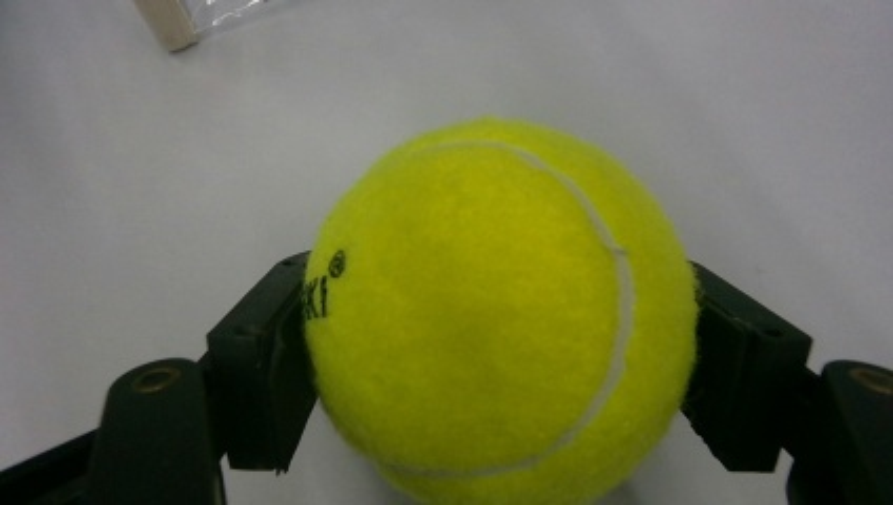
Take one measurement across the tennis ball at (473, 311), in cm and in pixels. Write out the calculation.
Actual span ~ 5.9 cm
Edges: (304, 311), (693, 311)
Span in the image = 693 - 304 = 389 px
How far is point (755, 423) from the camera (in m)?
0.070
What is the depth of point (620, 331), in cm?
5.7
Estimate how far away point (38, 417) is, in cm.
11.5
